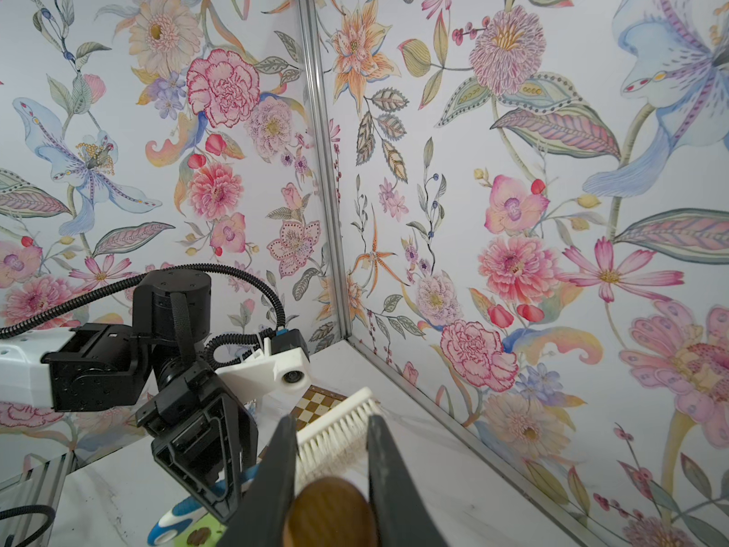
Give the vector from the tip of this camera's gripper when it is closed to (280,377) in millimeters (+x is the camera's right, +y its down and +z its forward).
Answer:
(-64, 38, 170)

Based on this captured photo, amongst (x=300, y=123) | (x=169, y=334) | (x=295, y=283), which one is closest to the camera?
(x=169, y=334)

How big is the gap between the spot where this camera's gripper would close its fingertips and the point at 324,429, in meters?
0.134

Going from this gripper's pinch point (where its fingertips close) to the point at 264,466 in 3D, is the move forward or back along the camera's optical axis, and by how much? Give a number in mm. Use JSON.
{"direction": "back", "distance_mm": 25}

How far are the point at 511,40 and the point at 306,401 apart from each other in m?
0.706

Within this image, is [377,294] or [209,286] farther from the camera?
[377,294]

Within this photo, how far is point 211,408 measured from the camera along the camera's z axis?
0.233 metres

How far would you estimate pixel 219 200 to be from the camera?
0.700 meters

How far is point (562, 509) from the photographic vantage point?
53.9 centimetres

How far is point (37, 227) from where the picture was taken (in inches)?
20.15

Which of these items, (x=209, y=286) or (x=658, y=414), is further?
(x=658, y=414)

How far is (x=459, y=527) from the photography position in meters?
0.505

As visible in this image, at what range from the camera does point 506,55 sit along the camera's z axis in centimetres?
42.6

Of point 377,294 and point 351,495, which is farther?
point 377,294

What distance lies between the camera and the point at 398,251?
2.344ft

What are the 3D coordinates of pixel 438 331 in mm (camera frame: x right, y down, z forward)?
(154, 114, 682)

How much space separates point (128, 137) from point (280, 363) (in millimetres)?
605

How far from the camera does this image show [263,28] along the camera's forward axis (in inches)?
26.20

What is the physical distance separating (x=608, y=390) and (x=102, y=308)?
2.991 ft

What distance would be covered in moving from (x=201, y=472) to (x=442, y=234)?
50.9 centimetres

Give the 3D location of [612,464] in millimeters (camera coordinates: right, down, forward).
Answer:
(339, 247, 479)

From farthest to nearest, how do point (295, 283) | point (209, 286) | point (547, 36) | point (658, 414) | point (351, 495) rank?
point (295, 283) → point (658, 414) → point (547, 36) → point (209, 286) → point (351, 495)

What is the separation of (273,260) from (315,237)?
0.457 ft

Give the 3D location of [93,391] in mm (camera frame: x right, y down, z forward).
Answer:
(-242, 98, 248)

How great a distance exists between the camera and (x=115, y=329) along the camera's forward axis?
271mm

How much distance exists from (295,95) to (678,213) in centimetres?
73.2

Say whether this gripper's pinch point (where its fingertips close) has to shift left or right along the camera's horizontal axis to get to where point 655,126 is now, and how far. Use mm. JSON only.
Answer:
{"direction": "right", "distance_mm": 302}
